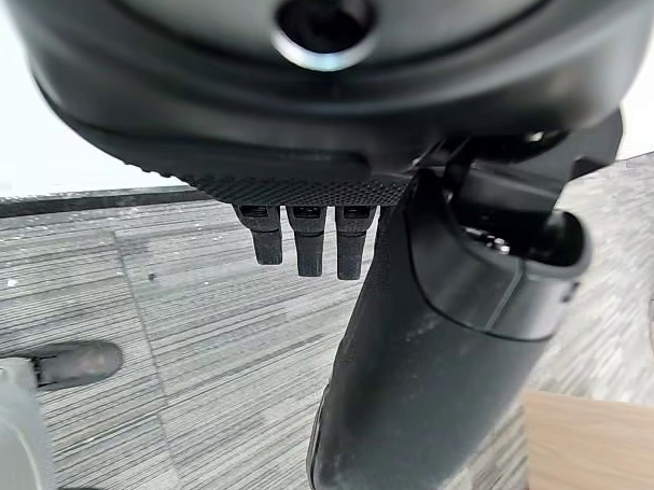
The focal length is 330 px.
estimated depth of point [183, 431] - 55 centimeters
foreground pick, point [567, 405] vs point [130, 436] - point [130, 436]
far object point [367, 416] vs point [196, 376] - point [196, 376]
